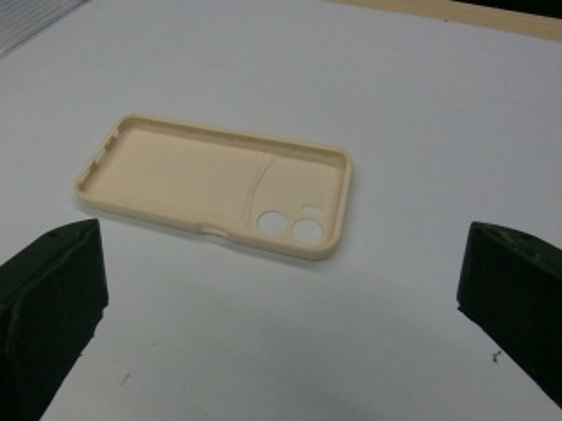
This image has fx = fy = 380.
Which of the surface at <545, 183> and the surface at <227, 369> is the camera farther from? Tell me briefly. The more distant is the surface at <545, 183>.
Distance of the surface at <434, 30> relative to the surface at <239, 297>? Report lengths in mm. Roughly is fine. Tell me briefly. Just about 303 mm.
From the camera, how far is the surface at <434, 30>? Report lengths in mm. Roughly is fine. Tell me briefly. About 354 mm from the camera.
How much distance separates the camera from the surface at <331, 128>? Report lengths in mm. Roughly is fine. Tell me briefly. I'd say 277 mm.
